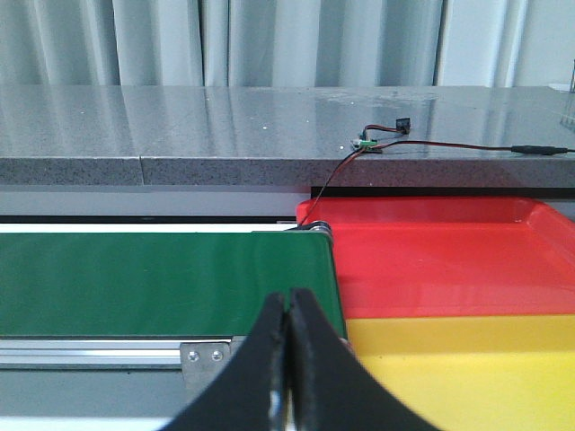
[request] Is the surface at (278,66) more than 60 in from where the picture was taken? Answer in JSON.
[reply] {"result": false}
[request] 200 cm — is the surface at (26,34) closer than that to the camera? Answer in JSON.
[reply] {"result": true}
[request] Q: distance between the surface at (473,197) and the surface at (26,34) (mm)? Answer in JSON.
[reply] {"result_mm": 1180}
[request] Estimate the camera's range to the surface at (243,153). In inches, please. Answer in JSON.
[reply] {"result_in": 23.0}
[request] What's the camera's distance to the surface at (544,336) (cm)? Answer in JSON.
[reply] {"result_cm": 36.7}
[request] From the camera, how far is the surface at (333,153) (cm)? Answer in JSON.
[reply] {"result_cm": 57.8}
